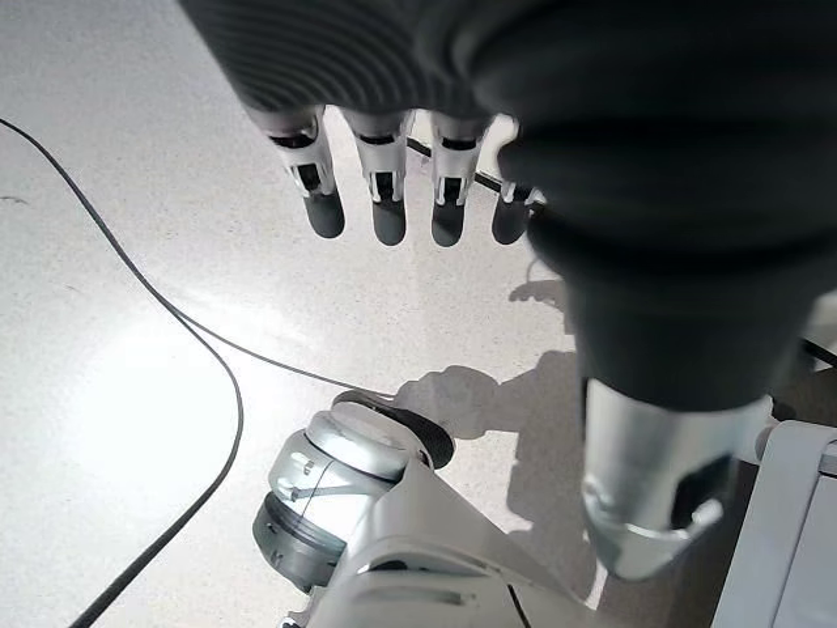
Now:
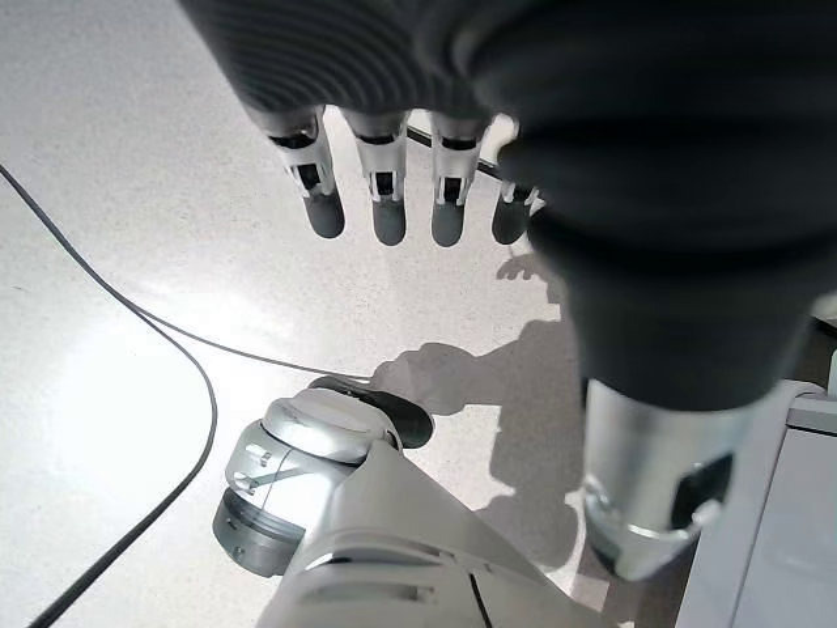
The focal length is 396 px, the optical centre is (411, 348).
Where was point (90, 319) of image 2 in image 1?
[135, 322]
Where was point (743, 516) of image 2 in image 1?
[771, 564]
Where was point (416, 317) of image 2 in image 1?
[443, 338]
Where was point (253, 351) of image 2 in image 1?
[284, 361]
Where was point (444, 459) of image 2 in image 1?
[463, 483]
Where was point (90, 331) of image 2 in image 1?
[134, 333]
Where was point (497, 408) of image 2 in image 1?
[517, 436]
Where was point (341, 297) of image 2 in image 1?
[372, 315]
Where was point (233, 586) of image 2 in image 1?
[246, 594]
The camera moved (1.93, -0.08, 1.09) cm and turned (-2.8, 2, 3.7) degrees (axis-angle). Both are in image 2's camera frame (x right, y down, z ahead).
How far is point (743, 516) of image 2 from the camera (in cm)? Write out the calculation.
In image 1: (771, 564)
Lens distortion: small
With the camera's turn undone = (771, 564) rotated by (2.8, -2, -3.7) degrees = (750, 512)
Parallax in x = 750 − 743 = 7 px, too small to triangulate
Depth by eye ≈ 52.5 cm
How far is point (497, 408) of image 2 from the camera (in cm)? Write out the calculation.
In image 1: (517, 436)
Lens distortion: small
With the camera's turn undone = (517, 436) rotated by (2.8, -2, -3.7) degrees = (506, 409)
Parallax in x = 506 − 497 = 9 px, too small to triangulate
Depth by eye ≈ 65.6 cm
